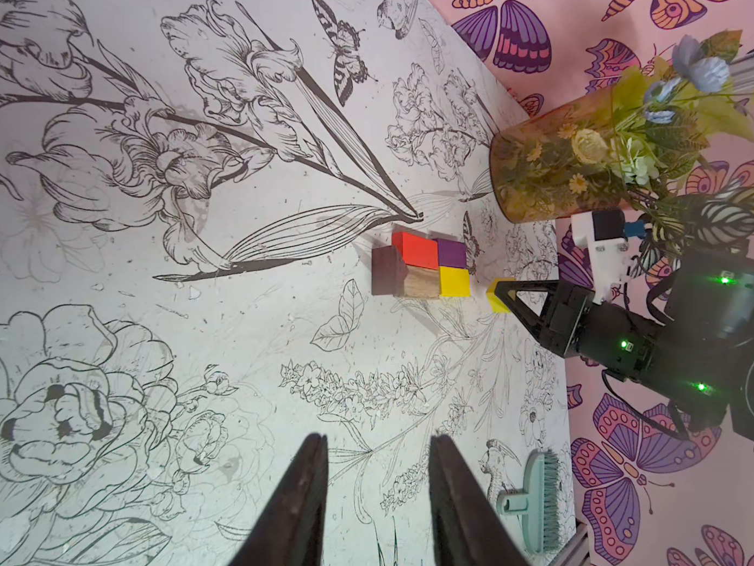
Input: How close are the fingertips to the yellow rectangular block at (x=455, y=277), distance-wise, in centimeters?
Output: roughly 34 centimetres
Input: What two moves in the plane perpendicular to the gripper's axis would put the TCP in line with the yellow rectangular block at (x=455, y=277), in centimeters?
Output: right by 8 centimetres; down by 13 centimetres
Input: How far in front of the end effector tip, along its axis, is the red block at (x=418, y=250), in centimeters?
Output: roughly 27 centimetres
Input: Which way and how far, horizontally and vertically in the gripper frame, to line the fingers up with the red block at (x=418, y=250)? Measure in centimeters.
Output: right by 4 centimetres; down by 8 centimetres
